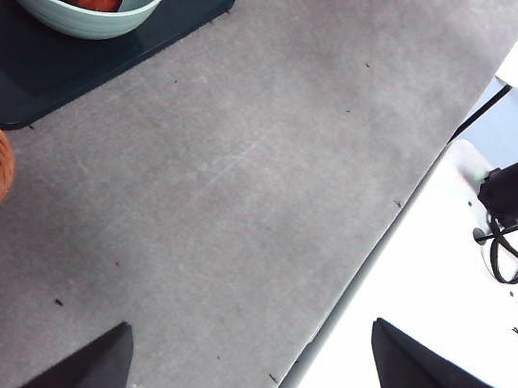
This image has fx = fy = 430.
Relative to my gripper, is the bowl located at (69, 19) on the left or the right? left
How far does the arm still need to advance before the fingertips are even with the bowl located at (69, 19)? Report lengths in millimeters. Just the number. 218
